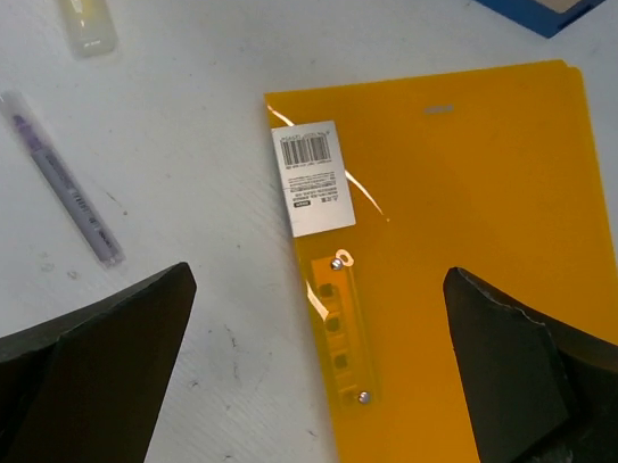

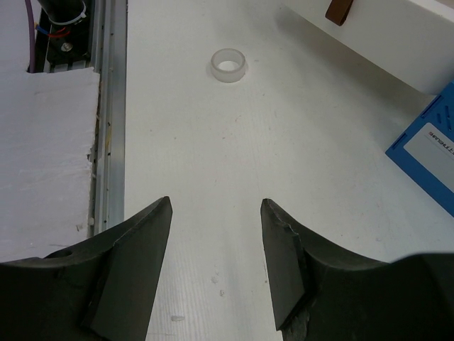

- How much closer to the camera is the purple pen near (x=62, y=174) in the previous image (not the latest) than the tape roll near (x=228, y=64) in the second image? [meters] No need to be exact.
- 0.16 metres
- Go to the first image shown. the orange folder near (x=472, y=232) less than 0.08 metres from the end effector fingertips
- no
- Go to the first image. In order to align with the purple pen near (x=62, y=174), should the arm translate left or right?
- left
